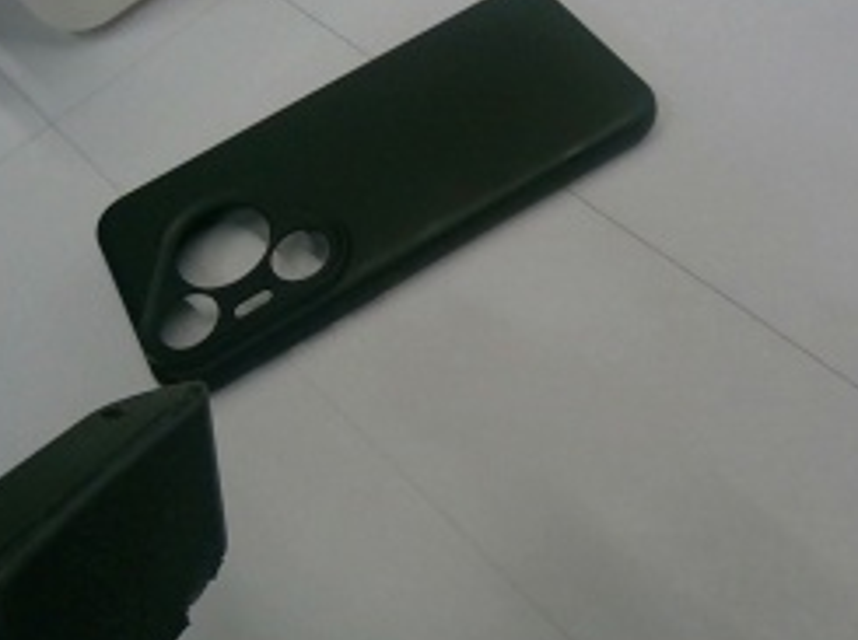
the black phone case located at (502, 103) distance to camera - 9 in
